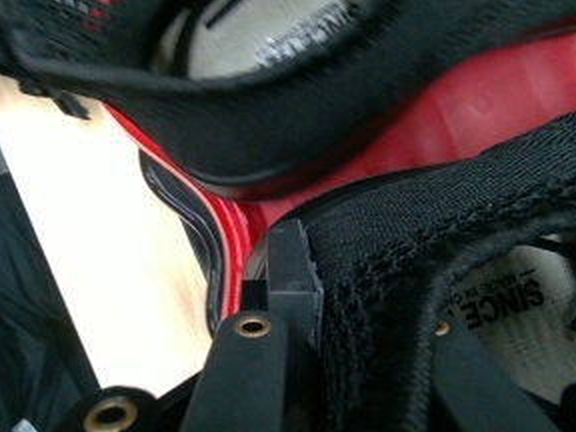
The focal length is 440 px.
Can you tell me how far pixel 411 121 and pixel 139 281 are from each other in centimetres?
39.4

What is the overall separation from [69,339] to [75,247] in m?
0.160

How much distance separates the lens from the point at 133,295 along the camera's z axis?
0.483m

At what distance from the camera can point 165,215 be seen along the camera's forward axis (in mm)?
500

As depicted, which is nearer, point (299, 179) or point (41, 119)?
point (299, 179)

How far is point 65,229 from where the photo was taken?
47.5 centimetres

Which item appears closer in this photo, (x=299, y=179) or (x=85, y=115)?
(x=299, y=179)

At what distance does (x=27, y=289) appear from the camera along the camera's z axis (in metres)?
0.535

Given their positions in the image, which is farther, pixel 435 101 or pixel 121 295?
pixel 121 295

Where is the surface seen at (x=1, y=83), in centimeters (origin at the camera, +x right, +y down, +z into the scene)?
(-32.0, -14.8, 47.6)

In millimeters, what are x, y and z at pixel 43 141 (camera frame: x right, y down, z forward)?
(-274, -84, 479)

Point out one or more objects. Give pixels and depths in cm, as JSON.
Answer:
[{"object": "red tray", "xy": [495, 105], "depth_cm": 16.9}]

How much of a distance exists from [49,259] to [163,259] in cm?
12.2

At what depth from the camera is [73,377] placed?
21.79 inches

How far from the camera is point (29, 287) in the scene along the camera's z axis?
1.756 ft

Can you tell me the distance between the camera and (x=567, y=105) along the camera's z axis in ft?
0.538

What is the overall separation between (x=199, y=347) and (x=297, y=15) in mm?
421

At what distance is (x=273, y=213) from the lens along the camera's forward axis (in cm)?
19.7
